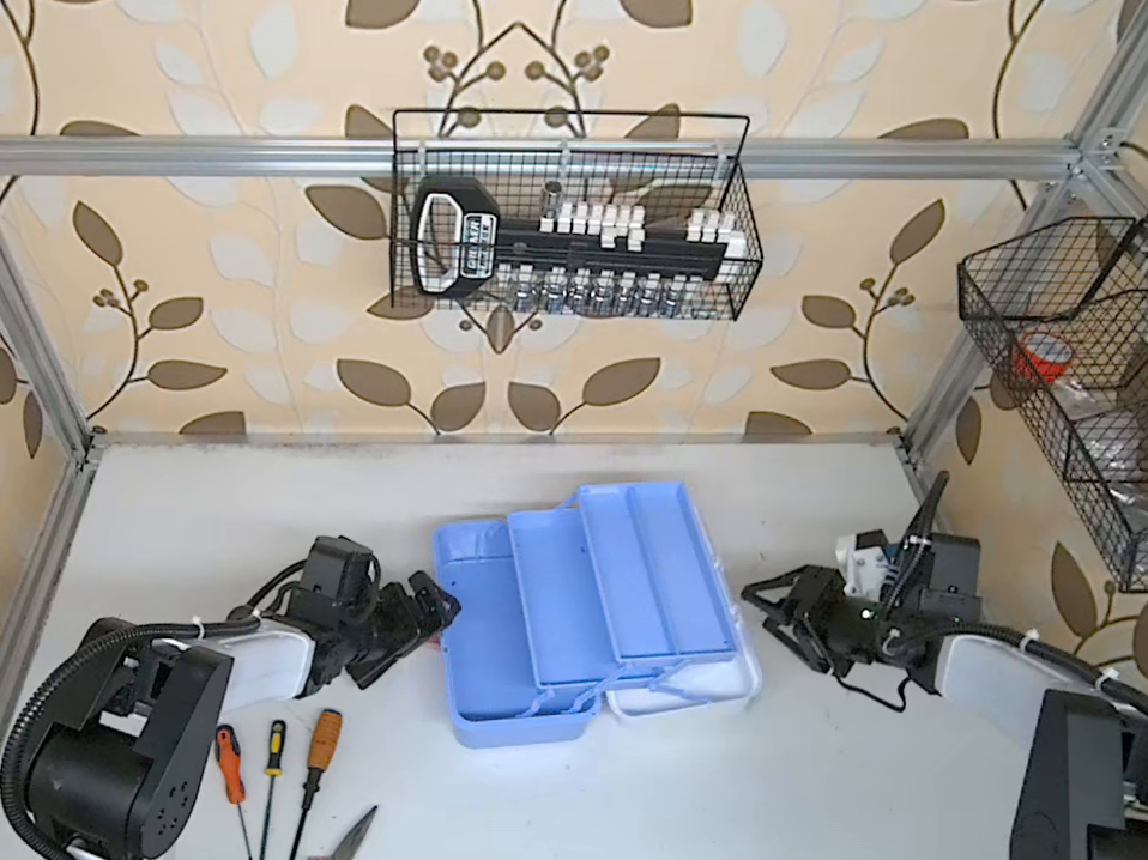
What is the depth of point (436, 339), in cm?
113.9
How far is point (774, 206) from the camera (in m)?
0.99
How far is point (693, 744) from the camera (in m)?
0.95
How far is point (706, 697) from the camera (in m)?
0.91
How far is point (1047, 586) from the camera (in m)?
1.02
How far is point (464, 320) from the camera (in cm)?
111.3
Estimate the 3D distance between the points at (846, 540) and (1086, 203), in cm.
43.2
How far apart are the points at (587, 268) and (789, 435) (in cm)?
54.1
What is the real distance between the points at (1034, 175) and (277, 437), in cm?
95.1
